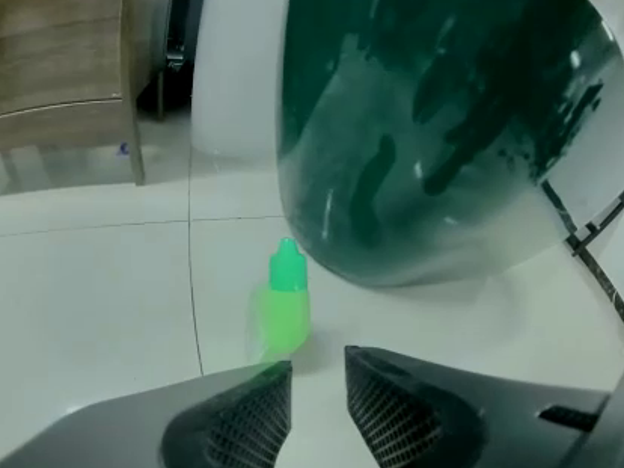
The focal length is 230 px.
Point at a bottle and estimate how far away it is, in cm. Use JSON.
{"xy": [282, 304], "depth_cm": 17.1}
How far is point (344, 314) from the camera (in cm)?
39.8
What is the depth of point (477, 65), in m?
0.138
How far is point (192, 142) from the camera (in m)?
0.629
